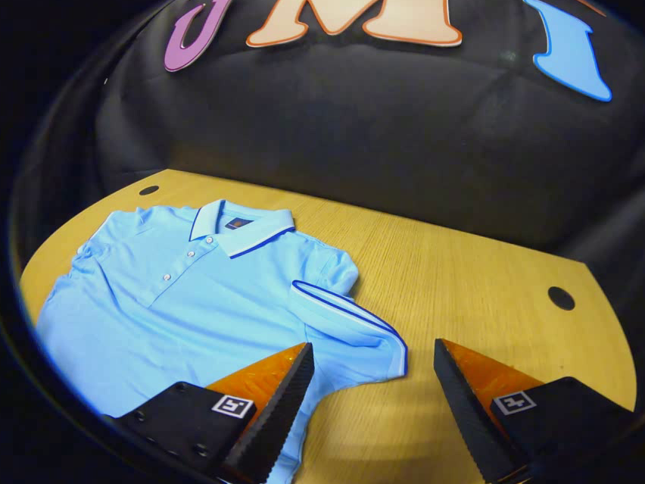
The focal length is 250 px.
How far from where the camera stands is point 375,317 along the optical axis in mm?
182

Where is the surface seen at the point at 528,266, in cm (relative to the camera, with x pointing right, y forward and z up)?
(32.2, 28.0, -4.8)

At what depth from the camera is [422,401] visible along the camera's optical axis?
14.0cm

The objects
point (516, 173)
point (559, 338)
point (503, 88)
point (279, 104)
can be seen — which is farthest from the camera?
point (279, 104)

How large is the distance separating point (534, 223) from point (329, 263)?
0.369 m

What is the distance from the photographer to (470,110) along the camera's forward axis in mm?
247

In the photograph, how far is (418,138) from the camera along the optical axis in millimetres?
308

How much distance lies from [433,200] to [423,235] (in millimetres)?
73

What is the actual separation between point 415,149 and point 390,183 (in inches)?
3.09

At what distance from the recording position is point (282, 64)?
29.9 centimetres

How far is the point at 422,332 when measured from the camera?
203 millimetres

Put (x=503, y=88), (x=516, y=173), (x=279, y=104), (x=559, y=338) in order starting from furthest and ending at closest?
(x=279, y=104)
(x=516, y=173)
(x=503, y=88)
(x=559, y=338)

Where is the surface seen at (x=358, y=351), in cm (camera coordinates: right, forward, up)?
(2.6, 18.4, -10.4)

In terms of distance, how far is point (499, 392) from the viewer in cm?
6.0

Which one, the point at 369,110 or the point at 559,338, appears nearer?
the point at 559,338

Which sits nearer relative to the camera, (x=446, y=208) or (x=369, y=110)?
(x=369, y=110)

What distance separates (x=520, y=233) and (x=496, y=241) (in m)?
0.056

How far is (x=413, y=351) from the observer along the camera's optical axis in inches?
7.28

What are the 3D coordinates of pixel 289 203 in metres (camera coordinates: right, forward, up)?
(-0.062, 0.439, 0.079)

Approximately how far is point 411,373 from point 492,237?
0.335 m

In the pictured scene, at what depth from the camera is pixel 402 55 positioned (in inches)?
9.20

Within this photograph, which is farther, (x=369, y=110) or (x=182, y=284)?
(x=369, y=110)

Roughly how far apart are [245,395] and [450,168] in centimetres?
38.7
